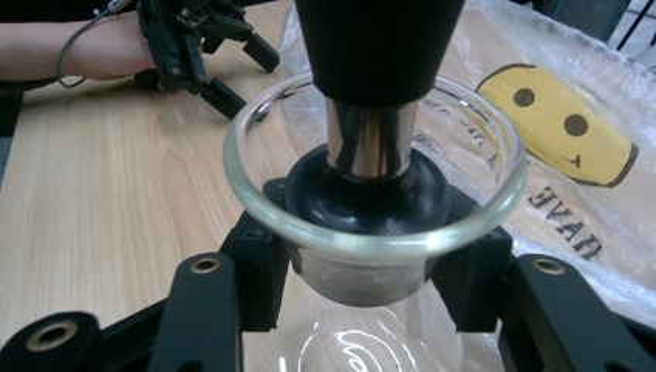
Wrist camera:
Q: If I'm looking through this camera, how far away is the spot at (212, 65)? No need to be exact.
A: Depth: 40 cm.
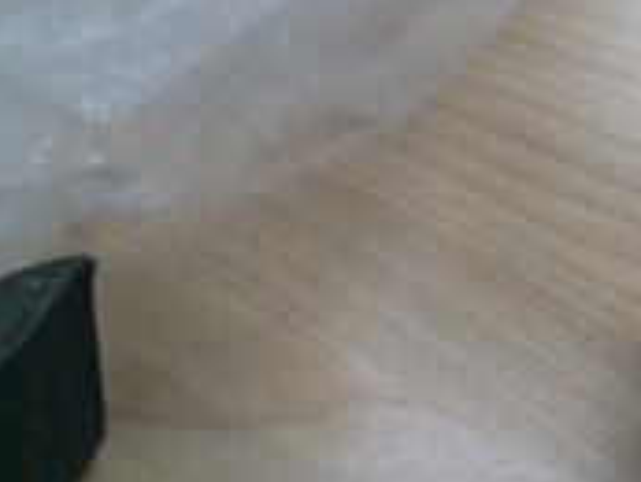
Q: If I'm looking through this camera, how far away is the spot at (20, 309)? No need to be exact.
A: Depth: 8 cm.
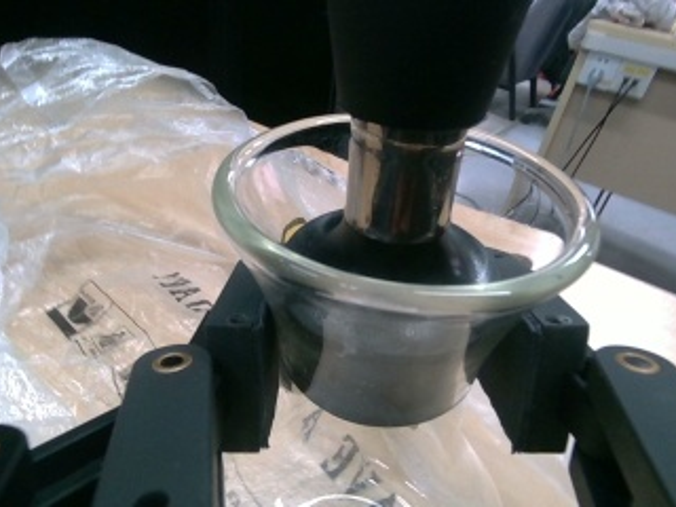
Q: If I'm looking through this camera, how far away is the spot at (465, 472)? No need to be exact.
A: Depth: 20 cm.
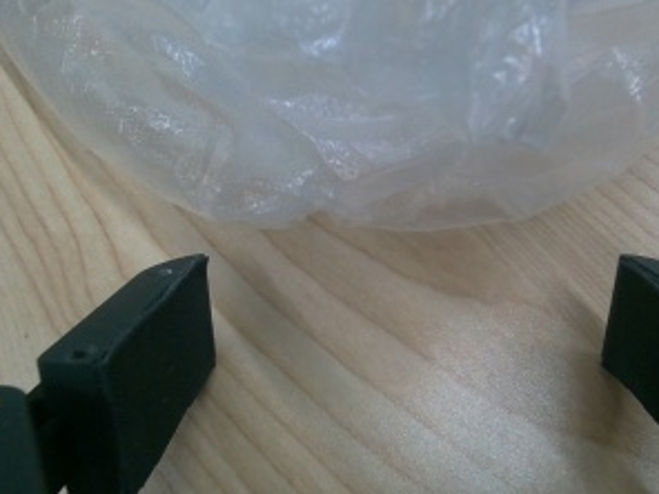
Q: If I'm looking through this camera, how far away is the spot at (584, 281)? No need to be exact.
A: Depth: 10 cm.
